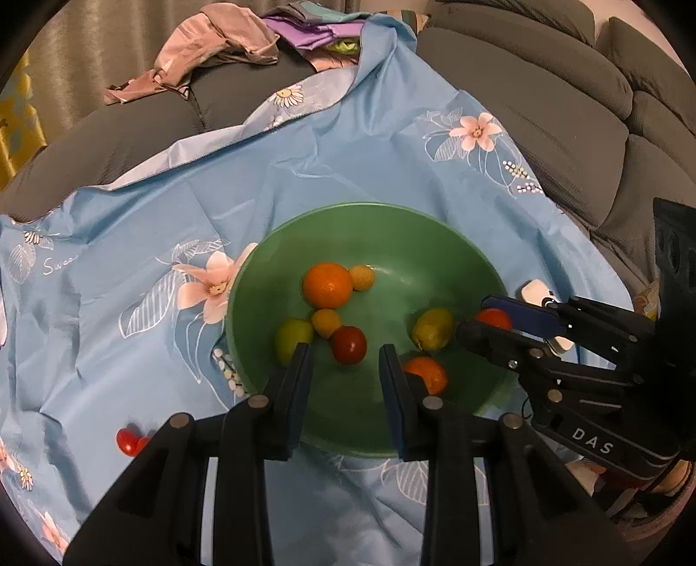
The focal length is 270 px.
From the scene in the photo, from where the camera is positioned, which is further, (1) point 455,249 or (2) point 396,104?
(2) point 396,104

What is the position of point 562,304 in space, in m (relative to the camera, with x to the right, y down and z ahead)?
(0.133, 0.013, 0.127)

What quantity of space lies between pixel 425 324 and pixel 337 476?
14.2cm

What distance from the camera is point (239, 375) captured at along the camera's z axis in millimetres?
143

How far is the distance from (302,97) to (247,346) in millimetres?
474

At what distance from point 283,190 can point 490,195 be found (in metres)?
0.346

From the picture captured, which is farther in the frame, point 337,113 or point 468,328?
point 337,113

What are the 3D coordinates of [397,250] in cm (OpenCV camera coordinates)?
(4.9, -3.4, 26.3)

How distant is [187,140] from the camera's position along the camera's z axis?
1.207ft

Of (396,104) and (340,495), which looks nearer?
(340,495)

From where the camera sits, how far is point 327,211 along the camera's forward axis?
0.233m

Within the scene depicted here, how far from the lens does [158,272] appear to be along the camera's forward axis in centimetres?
26.8

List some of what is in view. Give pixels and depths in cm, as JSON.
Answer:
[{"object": "pale blue floral sheet", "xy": [331, 166], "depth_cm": 41.5}]

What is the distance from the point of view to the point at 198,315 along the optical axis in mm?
211

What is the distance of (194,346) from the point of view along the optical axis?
7.85 inches

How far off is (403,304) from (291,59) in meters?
0.576

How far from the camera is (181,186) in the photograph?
376mm

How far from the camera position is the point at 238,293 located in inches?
7.01
